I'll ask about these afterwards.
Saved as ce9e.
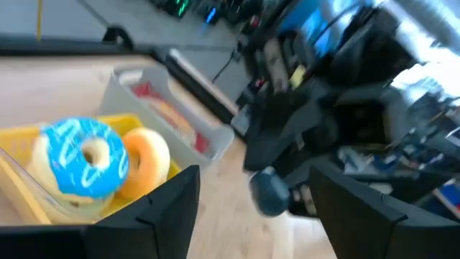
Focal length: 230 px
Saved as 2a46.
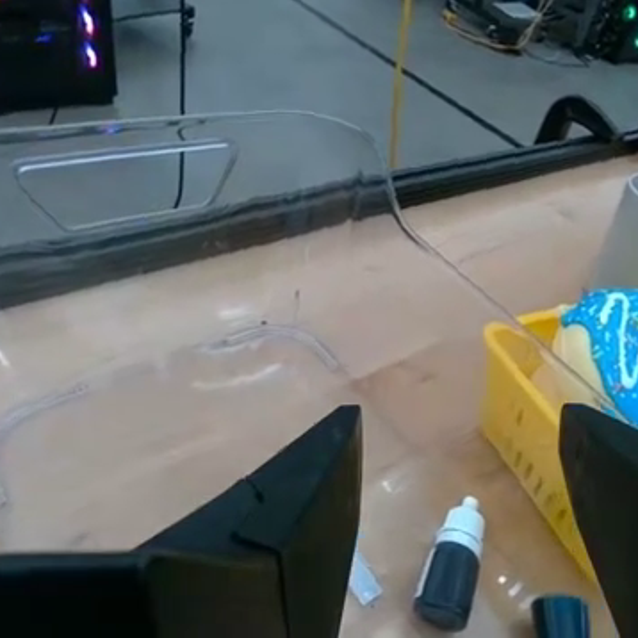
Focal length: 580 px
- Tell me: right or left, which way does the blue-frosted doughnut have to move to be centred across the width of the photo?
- Left
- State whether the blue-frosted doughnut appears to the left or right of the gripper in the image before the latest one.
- Left
